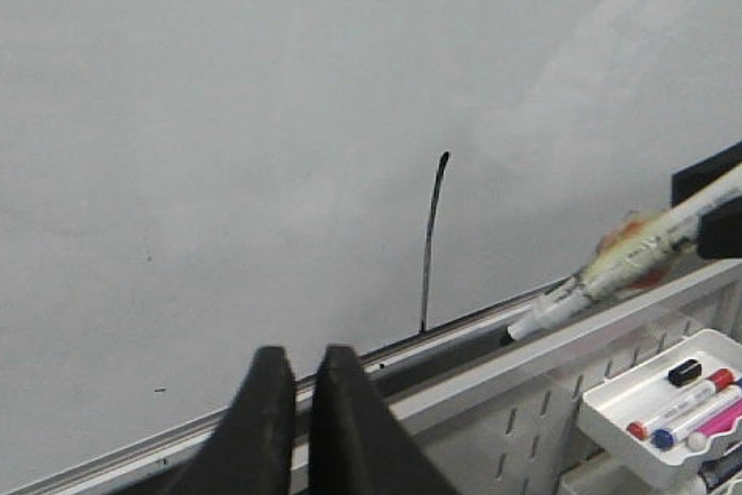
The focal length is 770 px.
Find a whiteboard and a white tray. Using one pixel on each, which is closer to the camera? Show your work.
Whiteboard: pixel (139, 92), depth: about 29.2 cm
White tray: pixel (625, 400), depth: about 63.7 cm
Compare the depths: 29.2 < 63.7
Answer: whiteboard
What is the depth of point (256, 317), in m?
0.367
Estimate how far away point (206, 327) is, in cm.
35.0
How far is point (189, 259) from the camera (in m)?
0.331
